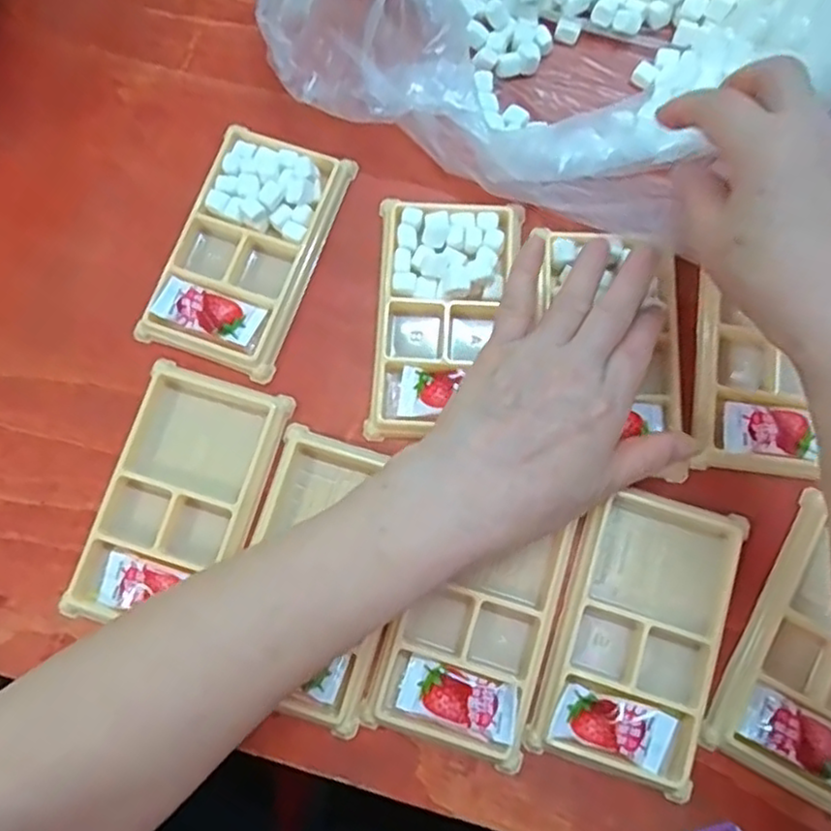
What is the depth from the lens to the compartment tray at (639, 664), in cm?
33.5
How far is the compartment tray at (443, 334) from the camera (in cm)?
36.8
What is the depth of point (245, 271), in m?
0.370
